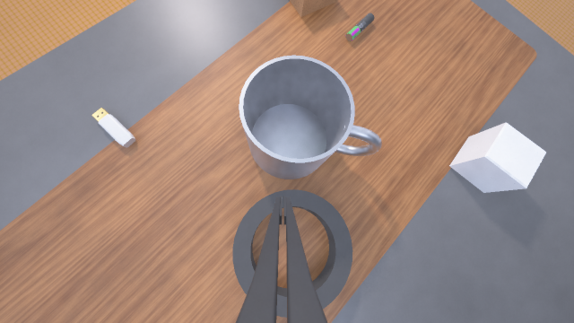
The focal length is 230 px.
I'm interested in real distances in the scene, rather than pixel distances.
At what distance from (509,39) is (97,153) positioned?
51.7cm

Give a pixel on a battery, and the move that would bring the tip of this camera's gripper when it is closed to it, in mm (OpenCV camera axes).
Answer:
[360, 27], offset (91, -184, 152)

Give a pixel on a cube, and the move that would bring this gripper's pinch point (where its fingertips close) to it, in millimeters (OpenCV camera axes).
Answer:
(499,160), offset (199, -23, 86)

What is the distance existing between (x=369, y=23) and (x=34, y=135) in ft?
1.279

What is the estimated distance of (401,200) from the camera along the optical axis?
9.63 inches

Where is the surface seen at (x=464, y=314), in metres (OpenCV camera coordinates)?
(0.173, 0.150, 0.224)

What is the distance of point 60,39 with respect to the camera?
100.4cm

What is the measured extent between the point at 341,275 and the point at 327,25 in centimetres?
28.5

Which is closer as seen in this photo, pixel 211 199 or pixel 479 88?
pixel 211 199

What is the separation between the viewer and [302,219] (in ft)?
0.763

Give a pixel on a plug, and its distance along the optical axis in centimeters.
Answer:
(114, 127), 23.0 centimeters

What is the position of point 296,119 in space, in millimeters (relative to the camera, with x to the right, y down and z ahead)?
(10, -46, 252)

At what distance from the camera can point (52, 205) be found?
0.717ft

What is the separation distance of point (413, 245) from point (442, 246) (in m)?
0.032

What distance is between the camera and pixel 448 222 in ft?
0.799

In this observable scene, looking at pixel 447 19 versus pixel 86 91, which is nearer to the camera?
pixel 86 91

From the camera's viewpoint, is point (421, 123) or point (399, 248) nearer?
point (399, 248)

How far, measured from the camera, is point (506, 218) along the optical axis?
0.249 meters

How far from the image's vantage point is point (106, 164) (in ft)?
0.756

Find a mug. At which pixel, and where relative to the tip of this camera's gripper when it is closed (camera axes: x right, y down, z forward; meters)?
[300, 117], offset (0.017, -0.070, 0.126)

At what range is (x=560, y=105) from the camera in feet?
0.943
